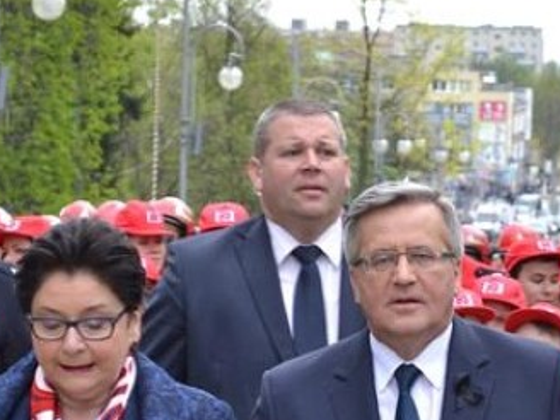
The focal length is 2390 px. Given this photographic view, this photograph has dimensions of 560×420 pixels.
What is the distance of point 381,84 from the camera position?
57.2m

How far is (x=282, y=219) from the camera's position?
7.75 m

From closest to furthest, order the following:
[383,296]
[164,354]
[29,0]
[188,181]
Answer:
[383,296] → [164,354] → [29,0] → [188,181]

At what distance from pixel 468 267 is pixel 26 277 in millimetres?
10905

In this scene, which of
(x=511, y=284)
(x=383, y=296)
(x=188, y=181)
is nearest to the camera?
(x=383, y=296)

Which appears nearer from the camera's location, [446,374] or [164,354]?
[446,374]

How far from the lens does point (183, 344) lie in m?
7.70

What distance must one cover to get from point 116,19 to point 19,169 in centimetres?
564

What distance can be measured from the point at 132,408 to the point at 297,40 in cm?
5200

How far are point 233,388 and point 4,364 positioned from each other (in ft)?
10.5

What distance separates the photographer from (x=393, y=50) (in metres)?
58.8

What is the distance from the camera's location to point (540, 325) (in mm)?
9970

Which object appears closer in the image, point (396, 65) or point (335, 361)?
point (335, 361)

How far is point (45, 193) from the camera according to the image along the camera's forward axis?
3721cm

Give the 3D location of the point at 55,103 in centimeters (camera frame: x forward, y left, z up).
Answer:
(3742, 350, 166)

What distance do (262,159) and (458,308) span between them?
325 centimetres

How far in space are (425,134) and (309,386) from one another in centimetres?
5594

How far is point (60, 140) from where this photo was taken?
37.5m

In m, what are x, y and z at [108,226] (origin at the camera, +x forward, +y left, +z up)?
(5.40, 0.39, -0.04)

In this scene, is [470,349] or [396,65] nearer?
[470,349]

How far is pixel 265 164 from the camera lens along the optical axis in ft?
25.6

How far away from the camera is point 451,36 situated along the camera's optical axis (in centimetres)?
5842

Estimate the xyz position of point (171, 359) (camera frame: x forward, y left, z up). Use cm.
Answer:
(771, 35, -48)
